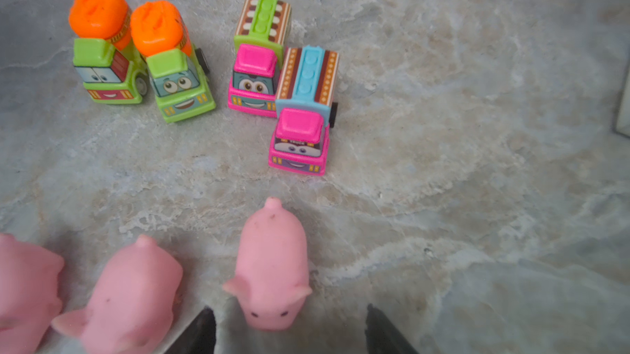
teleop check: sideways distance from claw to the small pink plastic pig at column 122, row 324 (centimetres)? left: 6.2
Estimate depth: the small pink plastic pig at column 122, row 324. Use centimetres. 8.7
